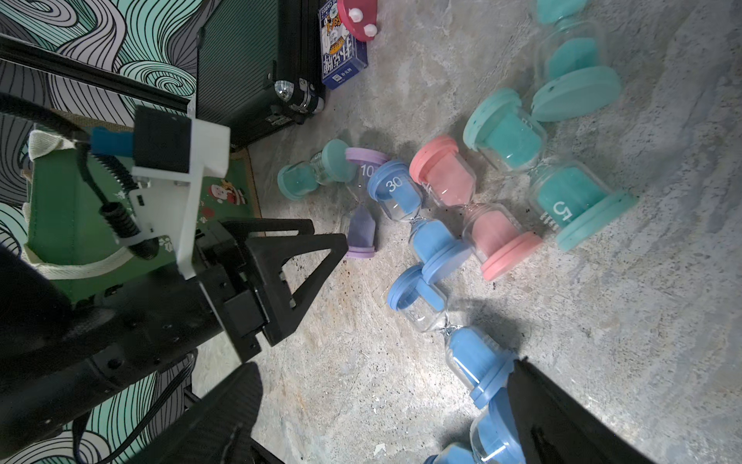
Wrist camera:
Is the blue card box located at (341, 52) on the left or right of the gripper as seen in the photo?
My answer: left.
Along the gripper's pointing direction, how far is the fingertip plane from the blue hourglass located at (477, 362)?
6.3 centimetres.
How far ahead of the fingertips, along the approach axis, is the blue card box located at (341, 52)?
About 29.0 centimetres along the axis.
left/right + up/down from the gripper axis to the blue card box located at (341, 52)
The in-plane displacement from the gripper axis to the blue card box located at (341, 52) amounts to 4.4 centimetres to the left and 12.4 centimetres up.
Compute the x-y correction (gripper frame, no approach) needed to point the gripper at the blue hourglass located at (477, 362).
Go 7.0 centimetres to the right and 7.2 centimetres down.
